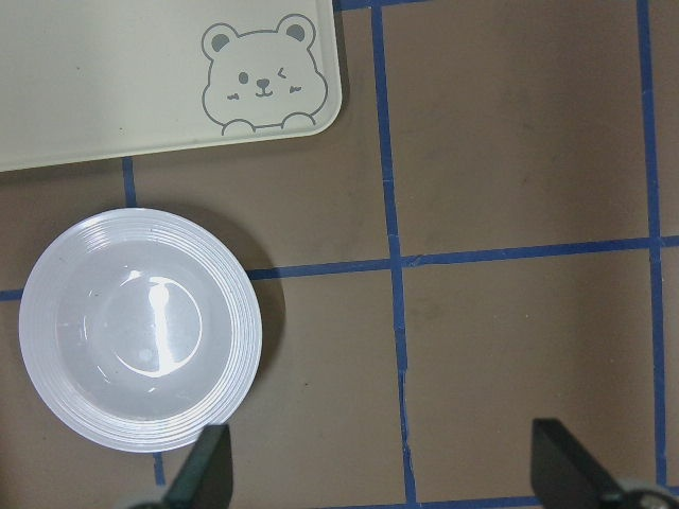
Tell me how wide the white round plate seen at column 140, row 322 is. About 22.2 cm
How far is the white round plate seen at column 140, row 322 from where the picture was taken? About 47.6 cm
